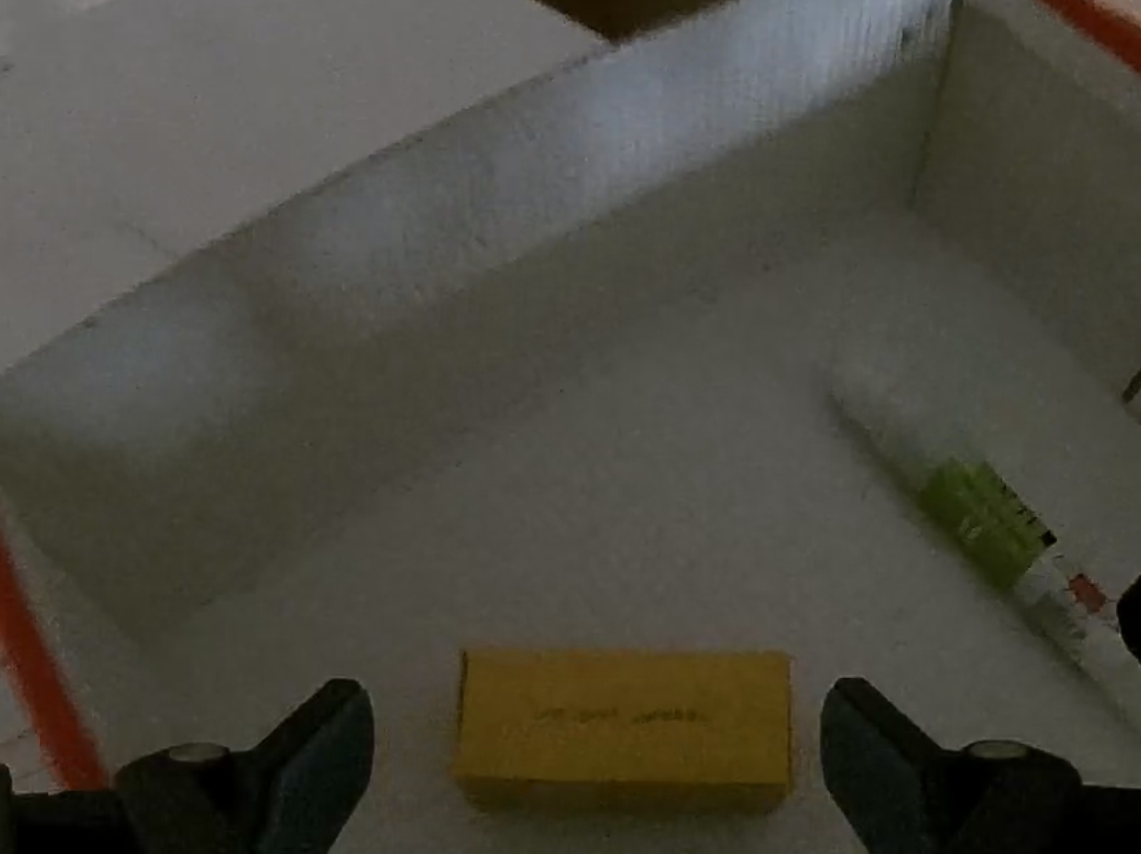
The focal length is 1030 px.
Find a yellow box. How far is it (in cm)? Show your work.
Pixel: (576, 730)
Edges: (459, 729), (789, 731)
Size in the image = √((789 - 459)² + (731 - 729)²) = 330 px
True size ≈ 7.0 cm
Depth = focal length · true size / size in the image = 1030 · 7.0 / 330 = 21.8 cm
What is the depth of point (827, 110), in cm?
26.9
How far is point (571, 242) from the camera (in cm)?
24.6
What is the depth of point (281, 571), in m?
0.260
